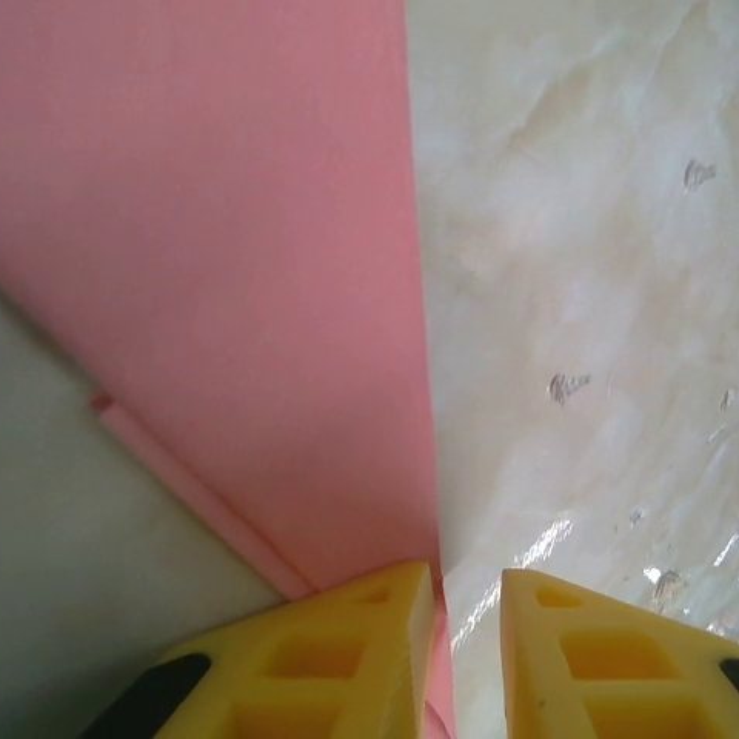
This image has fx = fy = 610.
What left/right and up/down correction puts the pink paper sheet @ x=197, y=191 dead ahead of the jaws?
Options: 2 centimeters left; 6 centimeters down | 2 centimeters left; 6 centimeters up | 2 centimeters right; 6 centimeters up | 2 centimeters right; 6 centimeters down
2 centimeters left; 6 centimeters up
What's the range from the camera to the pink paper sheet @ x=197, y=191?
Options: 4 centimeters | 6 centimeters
6 centimeters
